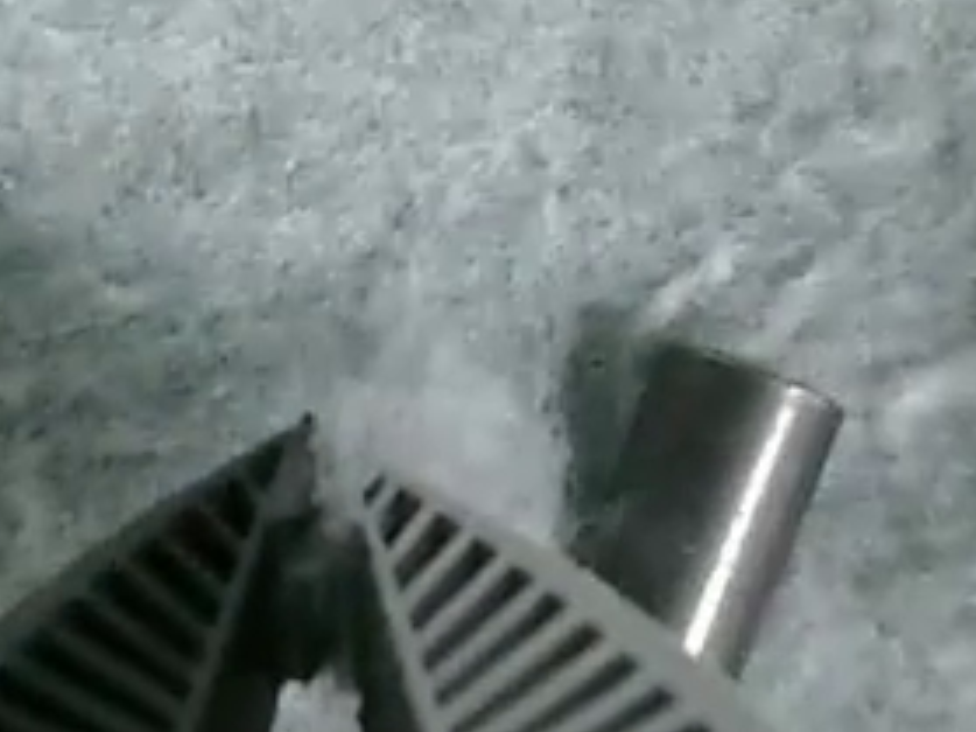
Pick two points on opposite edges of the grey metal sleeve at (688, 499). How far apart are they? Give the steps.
True size ≈ 1.7 cm
Edge pixels: (613, 471), (796, 541)
Size in pixels = sqrt((796 - 613)^2 + (541 - 471)^2) = 196 px
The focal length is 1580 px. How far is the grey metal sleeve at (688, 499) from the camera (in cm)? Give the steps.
Distance from the camera = focal length * true size / size in pixels = 1580 * 1.7 / 196 = 13.7 cm
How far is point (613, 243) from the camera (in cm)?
15.8
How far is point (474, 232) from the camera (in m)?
0.158
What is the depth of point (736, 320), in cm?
15.6
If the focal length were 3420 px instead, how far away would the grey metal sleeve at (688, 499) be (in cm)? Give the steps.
Distance from the camera = focal length * true size / size in pixels = 3420 * 1.7 / 196 = 29.7 cm
